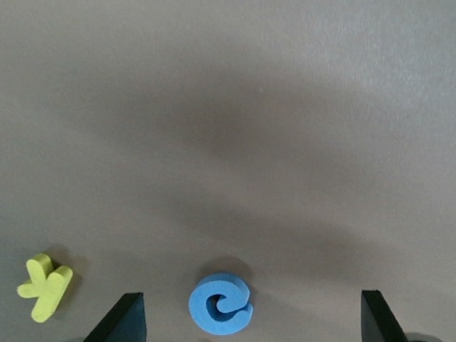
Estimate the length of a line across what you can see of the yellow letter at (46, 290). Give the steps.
Physical span ≈ 2.1 cm
Endpoints: (27, 280), (61, 299)
Span in pixels = √((61 − 27)² + (299 − 280)²) = 39 px
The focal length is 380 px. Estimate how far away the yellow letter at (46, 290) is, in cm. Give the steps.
Depth = focal length × physical span / span in pixels = 380 × 2.1 / 39 = 20.5 cm
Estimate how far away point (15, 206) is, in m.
0.19
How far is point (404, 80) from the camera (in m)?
0.16
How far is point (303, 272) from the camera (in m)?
0.19
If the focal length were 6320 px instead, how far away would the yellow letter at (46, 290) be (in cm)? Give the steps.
Depth = focal length × physical span / span in pixels = 6320 × 2.1 / 39 = 340.3 cm
